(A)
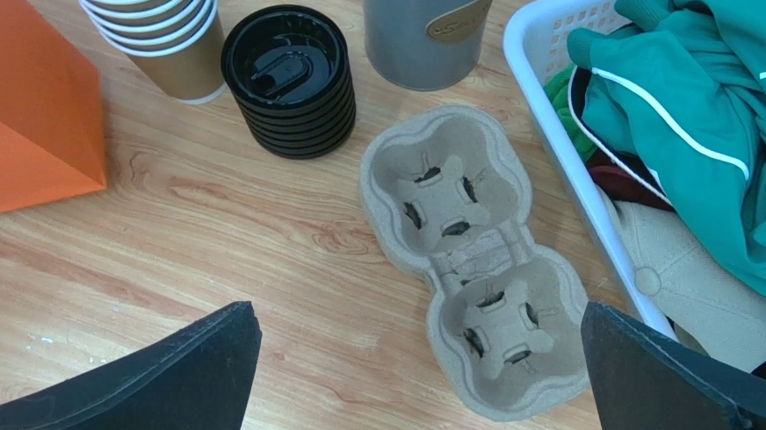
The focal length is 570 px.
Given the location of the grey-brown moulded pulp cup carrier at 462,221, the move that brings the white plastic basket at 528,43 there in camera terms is 1.9in left, 5.1in down and 0.3in forward.
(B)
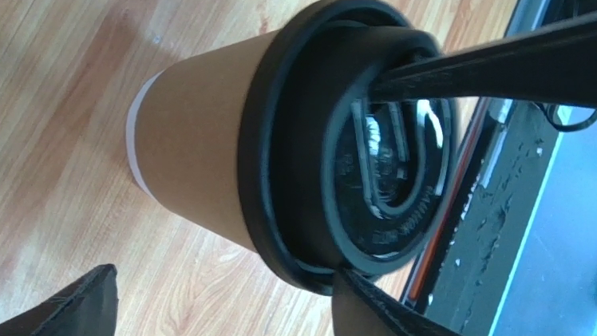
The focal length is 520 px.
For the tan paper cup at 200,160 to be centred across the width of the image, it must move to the right.
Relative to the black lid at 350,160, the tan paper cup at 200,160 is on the left in the image.
